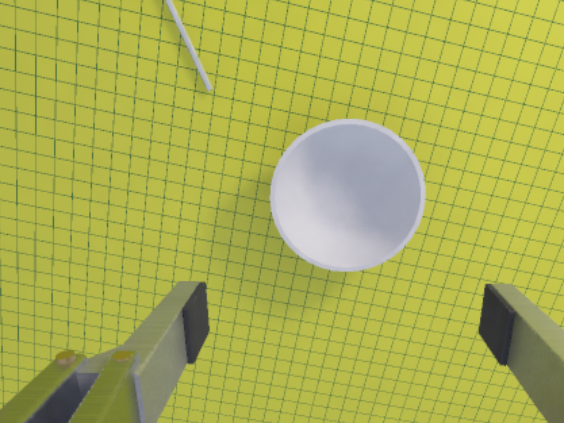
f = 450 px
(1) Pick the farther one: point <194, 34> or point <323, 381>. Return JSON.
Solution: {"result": "point <323, 381>"}
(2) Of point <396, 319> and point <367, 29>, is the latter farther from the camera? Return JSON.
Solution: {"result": false}
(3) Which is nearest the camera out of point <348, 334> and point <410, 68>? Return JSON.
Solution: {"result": "point <410, 68>"}
